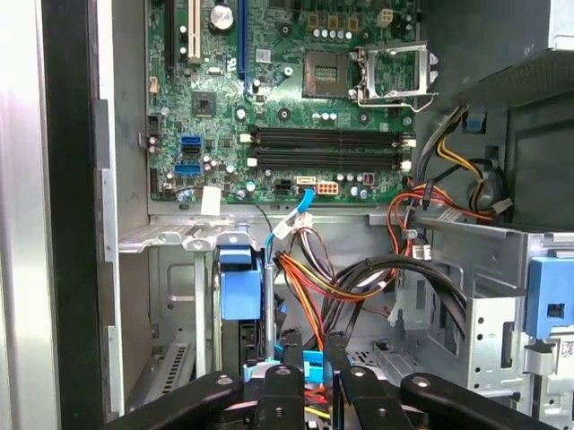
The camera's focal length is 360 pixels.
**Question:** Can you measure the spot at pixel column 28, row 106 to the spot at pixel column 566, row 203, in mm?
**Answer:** approximately 373 millimetres

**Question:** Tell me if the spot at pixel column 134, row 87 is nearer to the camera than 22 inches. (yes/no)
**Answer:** yes

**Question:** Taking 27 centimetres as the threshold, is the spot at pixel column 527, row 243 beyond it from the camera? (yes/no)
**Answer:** no

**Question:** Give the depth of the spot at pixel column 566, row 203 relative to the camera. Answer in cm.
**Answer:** approximately 29.0 centimetres

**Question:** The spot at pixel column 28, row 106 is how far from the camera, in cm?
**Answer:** approximately 15.6 centimetres

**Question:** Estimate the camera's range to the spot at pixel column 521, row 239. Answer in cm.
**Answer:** approximately 21.1 centimetres

